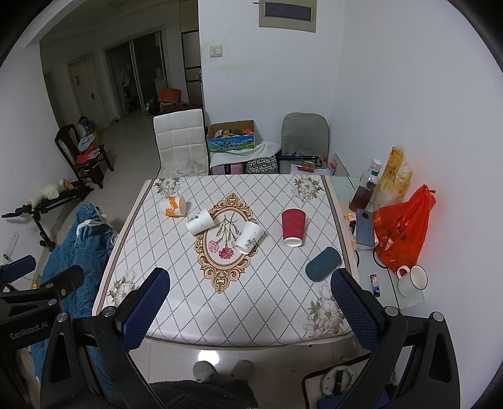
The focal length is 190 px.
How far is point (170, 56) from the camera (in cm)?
275.8
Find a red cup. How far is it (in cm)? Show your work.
Position in the image: (292, 217)
Edge pixels: (293, 208), (293, 247)
Size in the image = 247 − 208 = 39 px
True size ≈ 13.5 cm
Distance from the camera = focal length × true size ÷ size in the image = 190 × 13.5 ÷ 39 = 65.8 cm
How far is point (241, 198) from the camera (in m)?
0.812
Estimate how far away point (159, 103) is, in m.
3.467
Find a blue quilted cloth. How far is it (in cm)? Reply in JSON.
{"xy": [90, 250], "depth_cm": 84.9}
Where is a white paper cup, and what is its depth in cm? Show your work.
Position in the image: (248, 238)
Edge pixels: (241, 252), (256, 224)
Size in the image = √((256 − 241)² + (252 − 224)²) = 32 px
True size ≈ 10.5 cm
Distance from the camera = focal length × true size ÷ size in the image = 190 × 10.5 ÷ 32 = 62.3 cm
